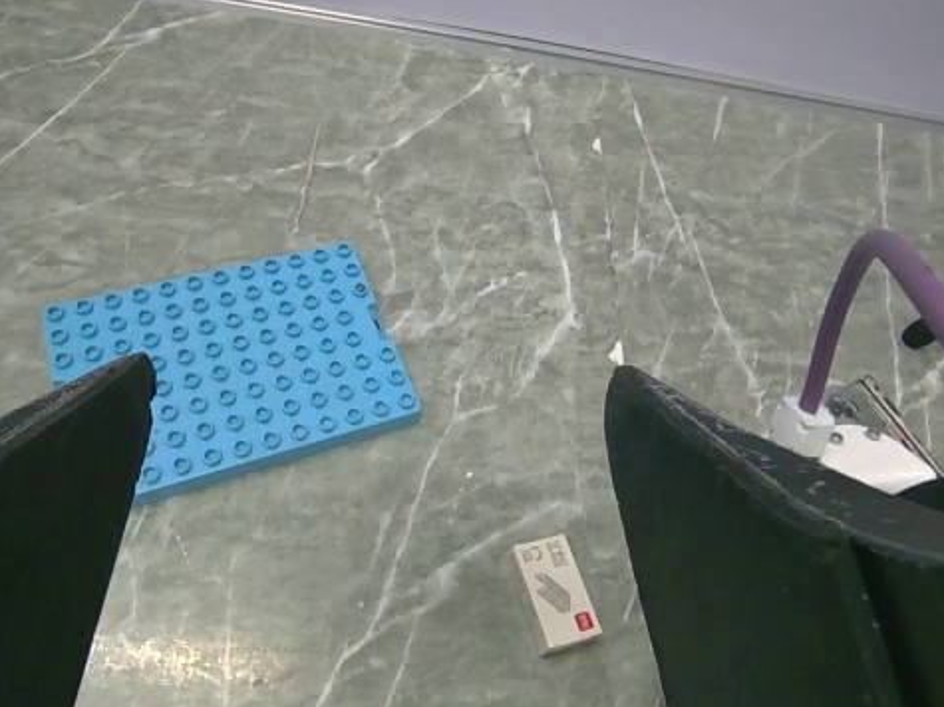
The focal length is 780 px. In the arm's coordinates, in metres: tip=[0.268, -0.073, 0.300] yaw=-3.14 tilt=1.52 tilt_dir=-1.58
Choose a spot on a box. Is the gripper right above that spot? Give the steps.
Box: pixel (557, 594)
Spot straight below the gripper: (290, 670)
Gap right in the picture ≈ 0.133 m
Gap up in the picture ≈ 0.038 m
Picture right, in the arm's axes = (cos(yaw), sin(yaw)) = (cos(-3.14), sin(-3.14)) = (-1.000, -0.002)
Picture up, in the arm's axes = (-sin(yaw), cos(yaw)) = (0.002, -1.000)
Move = gap right * picture right + gap up * picture up = 0.133 * (-1.000, -0.002) + 0.038 * (0.002, -1.000) = (-0.133, -0.038) m
Goal = tip + move = (0.268, -0.073) + (-0.133, -0.038) = (0.135, -0.111) m
Distance to move = sqrt((-0.133)^2 + (-0.038)^2) = 0.138 m
Lined up (within 0.02 m)? 0.138 >= 0.02, so no
